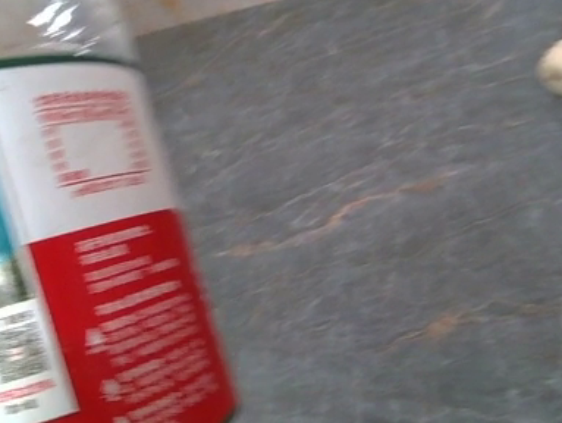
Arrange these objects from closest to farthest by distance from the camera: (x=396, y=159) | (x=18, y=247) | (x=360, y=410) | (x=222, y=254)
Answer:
(x=18, y=247) < (x=360, y=410) < (x=396, y=159) < (x=222, y=254)

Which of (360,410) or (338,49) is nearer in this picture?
(360,410)

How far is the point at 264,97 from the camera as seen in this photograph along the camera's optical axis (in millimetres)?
521

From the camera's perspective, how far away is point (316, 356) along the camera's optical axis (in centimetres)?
32.7

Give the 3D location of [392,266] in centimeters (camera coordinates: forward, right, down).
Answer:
(33.7, 6.6, 3.3)

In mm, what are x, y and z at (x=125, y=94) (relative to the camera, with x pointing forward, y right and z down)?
(132, -35, -26)

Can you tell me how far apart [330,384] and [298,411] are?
0.077ft

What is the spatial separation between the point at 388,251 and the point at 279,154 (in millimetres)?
148

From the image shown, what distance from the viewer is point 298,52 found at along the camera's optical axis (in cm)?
53.8

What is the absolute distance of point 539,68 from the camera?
1.218 feet

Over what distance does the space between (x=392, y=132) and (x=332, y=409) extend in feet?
0.651

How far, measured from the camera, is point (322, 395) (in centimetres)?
31.0

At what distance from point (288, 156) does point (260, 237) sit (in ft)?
0.249

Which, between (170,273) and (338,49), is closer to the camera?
(170,273)

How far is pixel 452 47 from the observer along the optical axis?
0.429m

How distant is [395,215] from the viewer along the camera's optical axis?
1.182 feet

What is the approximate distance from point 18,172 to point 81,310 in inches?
1.19

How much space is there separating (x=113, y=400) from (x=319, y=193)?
0.997 ft

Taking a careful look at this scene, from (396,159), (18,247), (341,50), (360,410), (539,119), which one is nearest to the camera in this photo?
(18,247)

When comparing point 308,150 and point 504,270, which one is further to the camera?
point 308,150

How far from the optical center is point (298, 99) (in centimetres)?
49.3

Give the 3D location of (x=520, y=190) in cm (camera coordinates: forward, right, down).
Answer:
(32.3, 13.6, -1.2)

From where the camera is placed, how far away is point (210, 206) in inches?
18.31
